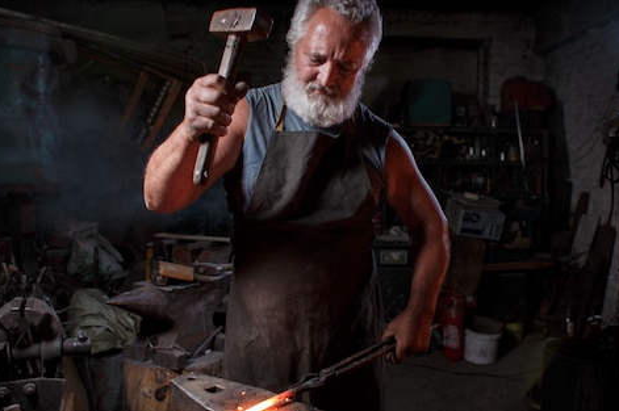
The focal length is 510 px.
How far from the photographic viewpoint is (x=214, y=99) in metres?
1.44

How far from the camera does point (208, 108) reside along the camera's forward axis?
144cm

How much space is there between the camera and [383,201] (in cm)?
733

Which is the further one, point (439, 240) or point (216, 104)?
point (439, 240)

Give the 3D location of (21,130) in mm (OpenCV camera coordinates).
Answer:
(-3006, -781, 5605)

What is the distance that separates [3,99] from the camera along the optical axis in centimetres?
554

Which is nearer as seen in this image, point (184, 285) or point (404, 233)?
point (184, 285)

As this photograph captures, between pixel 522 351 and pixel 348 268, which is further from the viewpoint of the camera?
pixel 522 351

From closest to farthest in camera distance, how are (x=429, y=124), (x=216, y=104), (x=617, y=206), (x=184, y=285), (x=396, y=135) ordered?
(x=216, y=104), (x=396, y=135), (x=184, y=285), (x=617, y=206), (x=429, y=124)

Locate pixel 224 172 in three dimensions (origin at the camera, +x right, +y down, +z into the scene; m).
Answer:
(-0.31, -0.12, 1.93)

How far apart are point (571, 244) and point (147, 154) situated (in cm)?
617

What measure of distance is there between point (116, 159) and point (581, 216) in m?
6.58

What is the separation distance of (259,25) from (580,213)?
22.2 ft

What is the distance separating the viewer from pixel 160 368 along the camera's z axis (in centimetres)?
318

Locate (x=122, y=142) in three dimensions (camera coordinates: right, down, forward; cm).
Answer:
(-259, -88, 736)

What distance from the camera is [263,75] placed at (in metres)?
8.16

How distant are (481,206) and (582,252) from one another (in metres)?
1.59

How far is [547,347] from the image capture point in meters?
3.84

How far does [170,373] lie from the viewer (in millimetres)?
3157

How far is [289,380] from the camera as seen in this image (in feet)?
6.27

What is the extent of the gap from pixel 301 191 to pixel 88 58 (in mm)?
6208

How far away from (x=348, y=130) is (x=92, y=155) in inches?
242

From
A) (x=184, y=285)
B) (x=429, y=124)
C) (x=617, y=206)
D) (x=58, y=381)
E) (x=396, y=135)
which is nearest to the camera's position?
(x=396, y=135)
